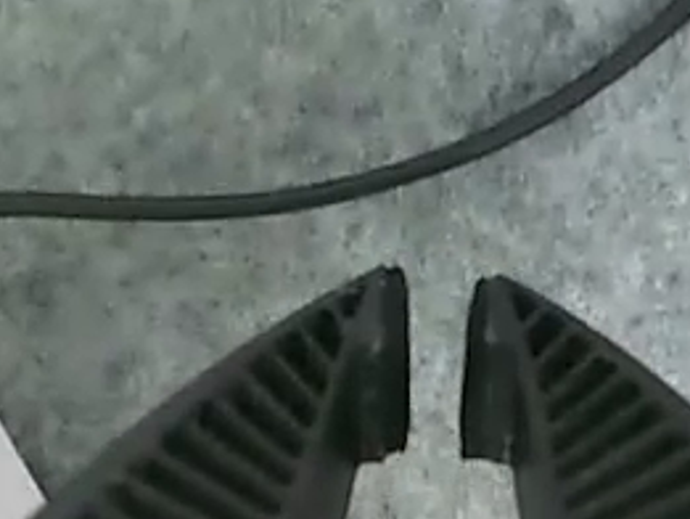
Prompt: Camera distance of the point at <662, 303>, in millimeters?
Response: about 167 millimeters

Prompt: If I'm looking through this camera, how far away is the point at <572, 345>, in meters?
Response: about 0.116 meters

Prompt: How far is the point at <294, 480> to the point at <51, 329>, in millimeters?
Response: about 87 millimeters

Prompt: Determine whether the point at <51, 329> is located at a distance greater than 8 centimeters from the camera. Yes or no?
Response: yes

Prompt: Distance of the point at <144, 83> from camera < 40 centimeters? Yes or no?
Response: yes

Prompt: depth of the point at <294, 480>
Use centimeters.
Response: about 10.1 centimeters

